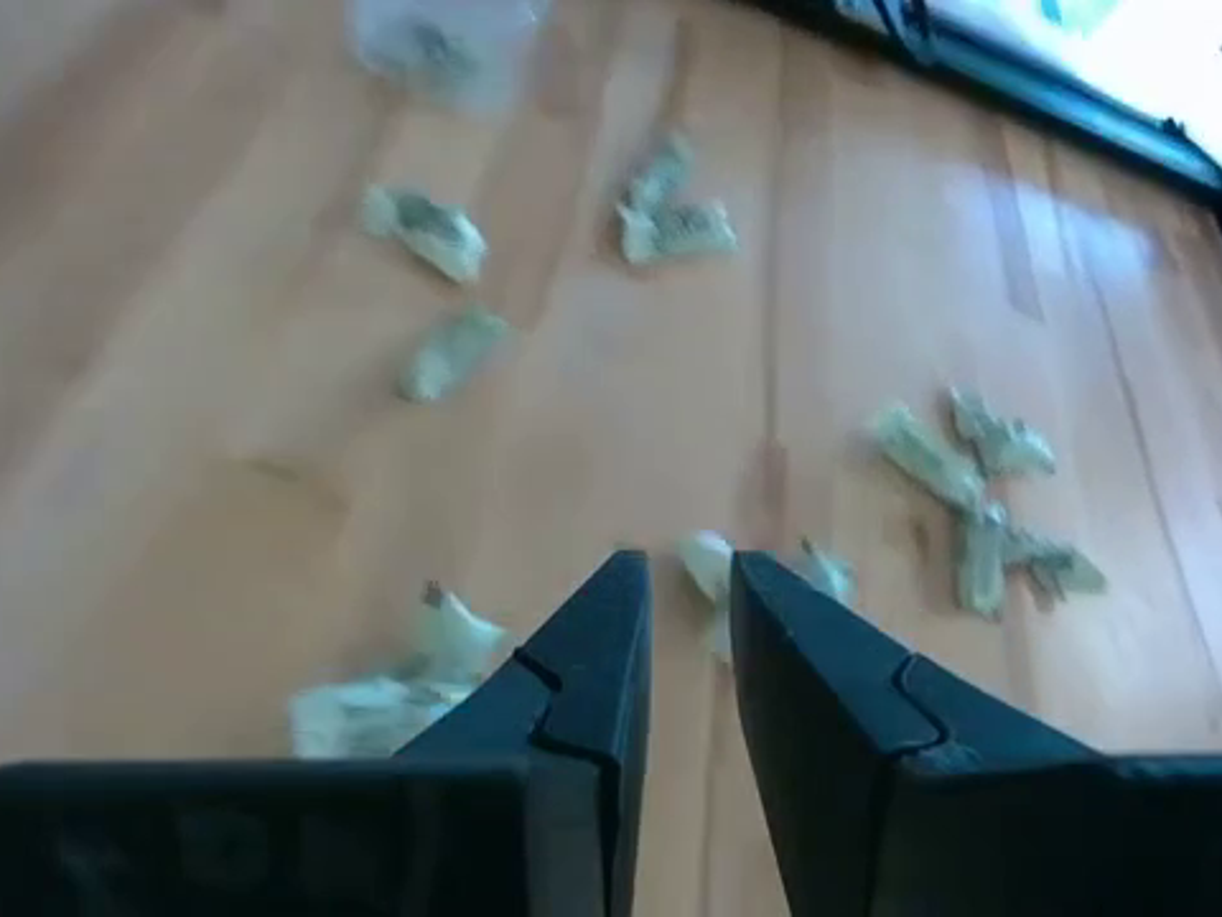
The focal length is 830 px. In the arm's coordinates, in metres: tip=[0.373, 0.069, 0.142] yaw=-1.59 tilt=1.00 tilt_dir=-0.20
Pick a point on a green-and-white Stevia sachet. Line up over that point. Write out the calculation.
Green-and-white Stevia sachet: pixel (935, 467)
Going straight down, the gripper lands at: (515, 828)
Offset right in the image ≈ 0.167 m
Offset up in the image ≈ 0.152 m
Image right, in the arm's axes = (cos(yaw), sin(yaw)) = (cos(-1.59), sin(-1.59)) = (-0.019, -1.000)
Image up, in the arm's axes = (-sin(yaw), cos(yaw)) = (1.000, -0.019)
Move = offset right * image right + offset up * image up = 0.167 * (-0.019, -1.000) + 0.152 * (1.000, -0.019) = (0.149, -0.170) m
Goal = tip + move = (0.373, 0.069) + (0.149, -0.170) = (0.522, -0.101) m
Distance to move = sqrt(0.149^2 + (-0.170)^2) = 0.226 m
Lined up before the move (within 0.02 m)? 0.226 >= 0.02, so no
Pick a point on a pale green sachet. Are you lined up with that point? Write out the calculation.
Pale green sachet: pixel (462, 342)
Going straight down, the gripper lands at: (515, 828)
Offset right in the image ≈ -0.036 m
Offset up in the image ≈ 0.160 m
Image right, in the arm's axes = (cos(yaw), sin(yaw)) = (cos(-1.59), sin(-1.59)) = (-0.019, -1.000)
Image up, in the arm's axes = (-sin(yaw), cos(yaw)) = (1.000, -0.019)
Move = offset right * image right + offset up * image up = -0.036 * (-0.019, -1.000) + 0.160 * (1.000, -0.019) = (0.161, 0.033) m
Goal = tip + move = (0.373, 0.069) + (0.161, 0.033) = (0.534, 0.102) m
Distance to move = sqrt(0.161^2 + 0.033^2) = 0.164 m
Lined up (within 0.02 m)? 0.164 >= 0.02, so no
